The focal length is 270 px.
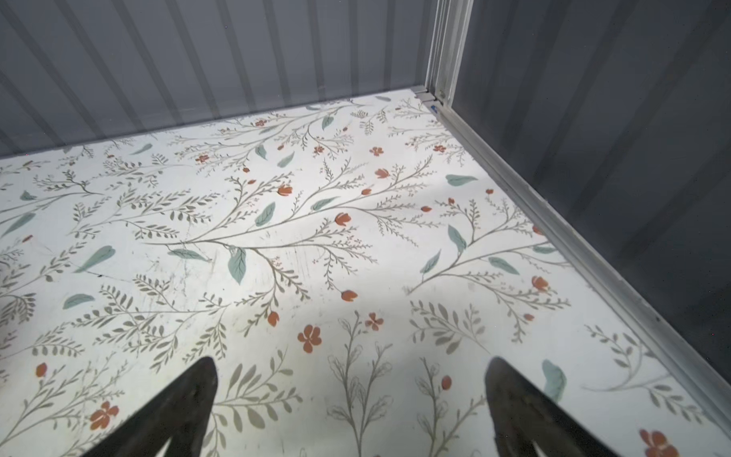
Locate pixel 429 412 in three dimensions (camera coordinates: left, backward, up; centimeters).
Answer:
(-3.6, -16.2, -9.9)

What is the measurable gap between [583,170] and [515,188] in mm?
67

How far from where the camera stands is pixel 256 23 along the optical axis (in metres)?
0.343

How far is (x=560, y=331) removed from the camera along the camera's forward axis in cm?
19.1

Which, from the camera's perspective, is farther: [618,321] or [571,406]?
[618,321]

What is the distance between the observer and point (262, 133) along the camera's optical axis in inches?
13.76

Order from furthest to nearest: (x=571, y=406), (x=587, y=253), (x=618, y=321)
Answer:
(x=587, y=253), (x=618, y=321), (x=571, y=406)

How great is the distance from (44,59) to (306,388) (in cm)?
48.1

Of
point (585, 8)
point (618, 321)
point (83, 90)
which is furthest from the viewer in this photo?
point (83, 90)

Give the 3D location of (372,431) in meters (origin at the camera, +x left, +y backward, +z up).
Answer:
(-0.003, -0.156, -0.107)

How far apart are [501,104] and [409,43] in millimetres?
171

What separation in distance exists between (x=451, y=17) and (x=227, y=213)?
0.402 m

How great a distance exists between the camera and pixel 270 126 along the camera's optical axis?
35.9 cm

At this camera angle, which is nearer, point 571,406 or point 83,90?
point 571,406

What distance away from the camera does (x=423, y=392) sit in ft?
0.551

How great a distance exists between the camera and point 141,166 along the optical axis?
0.309m

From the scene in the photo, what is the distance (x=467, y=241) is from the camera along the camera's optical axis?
0.237 meters

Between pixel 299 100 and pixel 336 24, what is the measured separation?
116 millimetres

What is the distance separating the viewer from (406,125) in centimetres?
35.4

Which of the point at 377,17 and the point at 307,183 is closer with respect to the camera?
the point at 307,183

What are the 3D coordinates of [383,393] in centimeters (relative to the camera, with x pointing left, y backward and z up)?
(-1.0, -16.7, -9.3)

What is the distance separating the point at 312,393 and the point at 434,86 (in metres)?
0.459

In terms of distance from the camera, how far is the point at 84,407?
16.1cm
